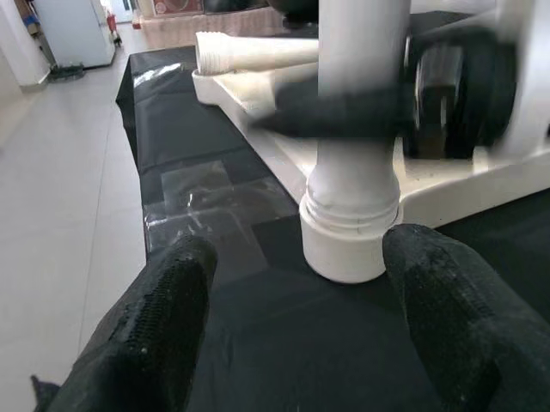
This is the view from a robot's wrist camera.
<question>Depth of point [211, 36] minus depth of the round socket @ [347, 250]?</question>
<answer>I'd say 20.6 cm.</answer>
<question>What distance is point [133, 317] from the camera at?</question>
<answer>Approximately 6.3 cm.</answer>
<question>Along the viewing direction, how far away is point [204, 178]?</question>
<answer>Looks like 33.2 cm.</answer>
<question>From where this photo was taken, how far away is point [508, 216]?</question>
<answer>Depth: 25.7 cm.</answer>
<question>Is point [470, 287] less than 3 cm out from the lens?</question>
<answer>No</answer>
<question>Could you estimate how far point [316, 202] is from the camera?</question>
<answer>The camera is 20.8 cm from point [316, 202].</answer>
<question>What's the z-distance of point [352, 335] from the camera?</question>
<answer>Point [352, 335] sits about 19.1 cm away.</answer>
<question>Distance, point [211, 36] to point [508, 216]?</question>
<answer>approx 36.2 cm</answer>
